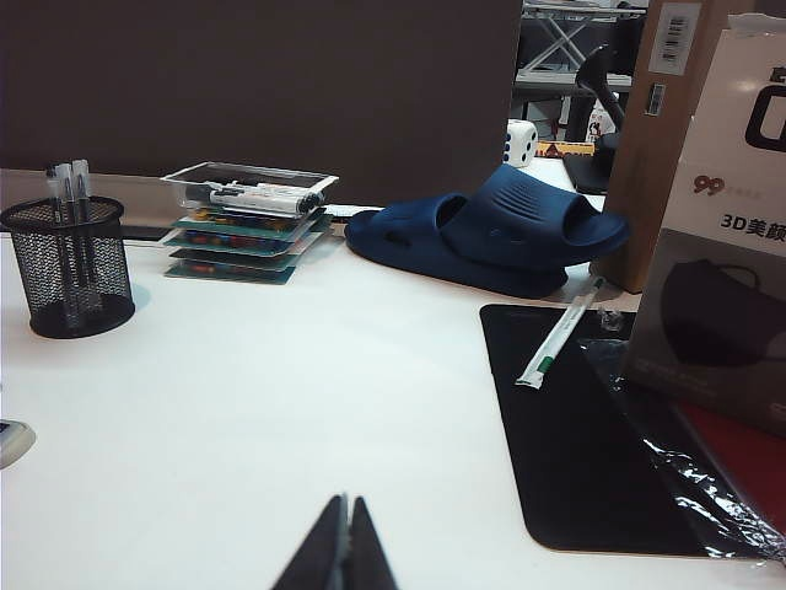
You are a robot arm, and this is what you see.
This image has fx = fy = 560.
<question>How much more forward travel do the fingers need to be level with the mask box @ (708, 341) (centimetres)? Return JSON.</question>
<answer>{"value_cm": 25.3}</answer>
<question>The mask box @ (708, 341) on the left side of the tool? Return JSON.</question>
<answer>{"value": false}</answer>
